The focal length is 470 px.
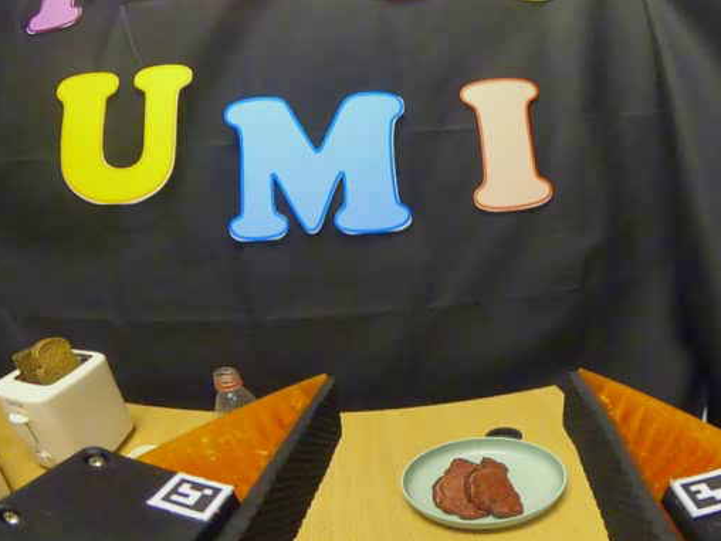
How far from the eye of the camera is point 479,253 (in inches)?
34.91

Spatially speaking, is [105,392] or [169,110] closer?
[105,392]

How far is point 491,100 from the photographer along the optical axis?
33.47 inches

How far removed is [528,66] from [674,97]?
1.108 feet

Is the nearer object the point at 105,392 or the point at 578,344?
the point at 105,392

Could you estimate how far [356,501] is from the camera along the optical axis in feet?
1.705

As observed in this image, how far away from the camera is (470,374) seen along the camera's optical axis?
0.914 metres

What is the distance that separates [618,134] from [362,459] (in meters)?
0.880

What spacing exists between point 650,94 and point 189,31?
1.055 meters

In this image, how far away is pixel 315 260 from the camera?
2.955 feet

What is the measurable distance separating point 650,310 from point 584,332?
0.155m

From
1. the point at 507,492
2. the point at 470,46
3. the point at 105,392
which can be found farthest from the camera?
the point at 470,46

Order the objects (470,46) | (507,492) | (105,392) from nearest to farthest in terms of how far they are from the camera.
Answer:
(507,492)
(105,392)
(470,46)

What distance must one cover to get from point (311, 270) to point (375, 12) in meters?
0.635

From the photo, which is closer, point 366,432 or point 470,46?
point 366,432

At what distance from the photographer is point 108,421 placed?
62.0 centimetres

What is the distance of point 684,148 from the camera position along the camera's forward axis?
0.723m

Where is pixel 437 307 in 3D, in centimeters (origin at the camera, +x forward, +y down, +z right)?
(90.3, 8.5, 15.0)

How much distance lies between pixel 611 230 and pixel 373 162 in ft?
1.736

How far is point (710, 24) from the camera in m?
0.617

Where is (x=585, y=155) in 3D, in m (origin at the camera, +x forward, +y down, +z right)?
(0.857, -0.266, 0.473)

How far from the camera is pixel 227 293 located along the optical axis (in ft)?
2.989

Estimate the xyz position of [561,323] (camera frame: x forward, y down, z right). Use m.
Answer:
(0.892, 0.138, 0.409)
